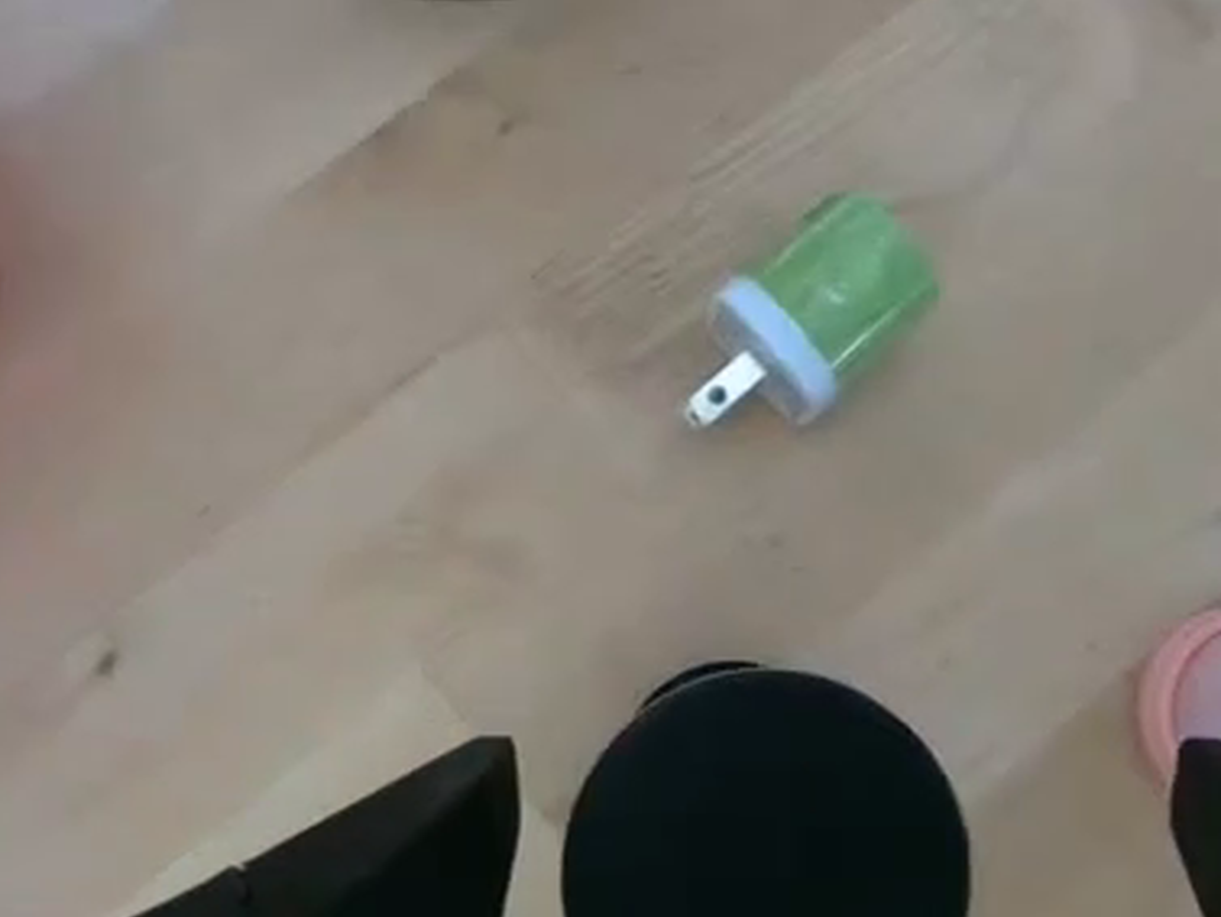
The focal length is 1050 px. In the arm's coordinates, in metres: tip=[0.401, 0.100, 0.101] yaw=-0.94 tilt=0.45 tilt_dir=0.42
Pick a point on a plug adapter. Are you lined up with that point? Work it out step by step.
Plug adapter: at (814, 302)
Spot straight below the gripper: (833, 768)
Offset right in the picture ≈ 0.010 m
Offset up in the picture ≈ 0.078 m
Picture right, in the arm's axes = (cos(yaw), sin(yaw)) = (cos(-0.94), sin(-0.94)) = (0.590, -0.808)
Picture up, in the arm's axes = (-sin(yaw), cos(yaw)) = (0.808, 0.590)
Move = offset right · picture right + offset up · picture up = 0.010 · (0.590, -0.808) + 0.078 · (0.808, 0.590) = (0.069, 0.038) m
Target = tip + move = (0.401, 0.100) + (0.069, 0.038) = (0.470, 0.138) m
Length of the move = √(0.069² + 0.038²) = 0.079 m
Lined up (within 0.02 m)? 0.079 ≥ 0.02, so no
